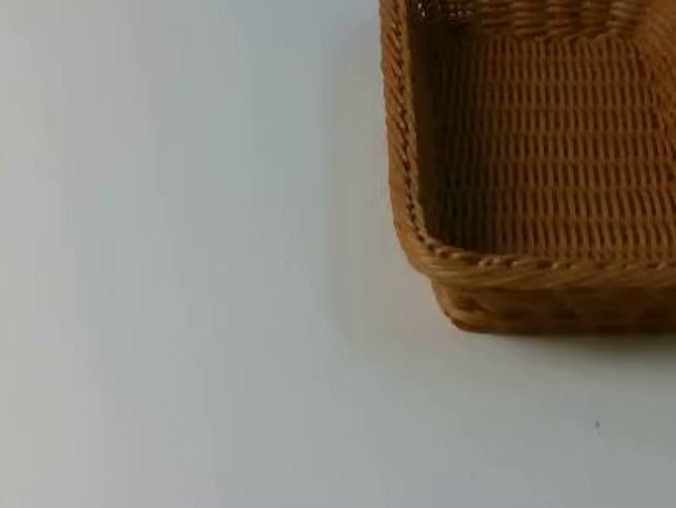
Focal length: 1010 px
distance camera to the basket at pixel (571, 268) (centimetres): 46.0
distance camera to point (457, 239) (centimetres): 55.8
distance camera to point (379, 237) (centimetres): 56.7
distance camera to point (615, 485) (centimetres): 45.9
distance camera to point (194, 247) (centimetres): 56.1
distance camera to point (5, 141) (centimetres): 62.2
